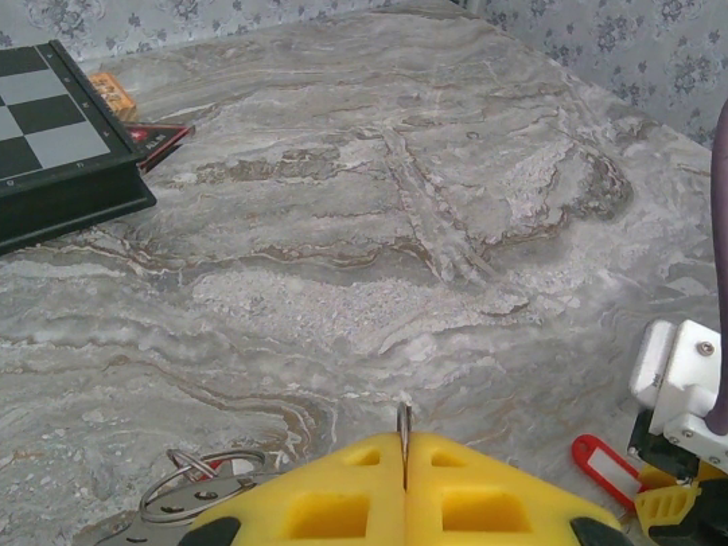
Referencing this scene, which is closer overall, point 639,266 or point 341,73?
point 639,266

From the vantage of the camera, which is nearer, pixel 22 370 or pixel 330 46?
pixel 22 370

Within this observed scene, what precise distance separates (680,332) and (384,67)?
0.47 meters

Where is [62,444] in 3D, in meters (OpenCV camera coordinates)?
(-0.149, 0.085, 0.270)

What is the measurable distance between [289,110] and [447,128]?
5.95 inches

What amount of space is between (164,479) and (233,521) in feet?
0.73

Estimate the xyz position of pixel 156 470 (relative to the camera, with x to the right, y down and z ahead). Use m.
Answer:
(-0.102, 0.097, 0.266)

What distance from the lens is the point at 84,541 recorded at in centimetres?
24.2

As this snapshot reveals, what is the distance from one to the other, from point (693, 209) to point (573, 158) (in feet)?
0.39

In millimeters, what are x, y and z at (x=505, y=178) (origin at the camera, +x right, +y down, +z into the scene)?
(127, -85, 467)

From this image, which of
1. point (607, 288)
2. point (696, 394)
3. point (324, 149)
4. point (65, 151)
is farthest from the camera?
point (324, 149)

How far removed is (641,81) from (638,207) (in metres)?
0.30

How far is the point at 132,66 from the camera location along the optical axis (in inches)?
20.09

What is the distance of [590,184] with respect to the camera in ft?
1.57

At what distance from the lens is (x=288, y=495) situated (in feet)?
0.23

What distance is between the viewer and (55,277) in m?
0.34

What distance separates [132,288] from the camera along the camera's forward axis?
33.8 cm

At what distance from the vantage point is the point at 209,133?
454 millimetres

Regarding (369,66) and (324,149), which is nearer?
(324,149)

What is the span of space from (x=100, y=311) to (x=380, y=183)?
8.97 inches

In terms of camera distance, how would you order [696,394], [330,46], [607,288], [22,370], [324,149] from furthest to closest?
1. [330,46]
2. [324,149]
3. [607,288]
4. [22,370]
5. [696,394]

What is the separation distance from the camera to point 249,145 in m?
0.45

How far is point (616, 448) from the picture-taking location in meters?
0.30
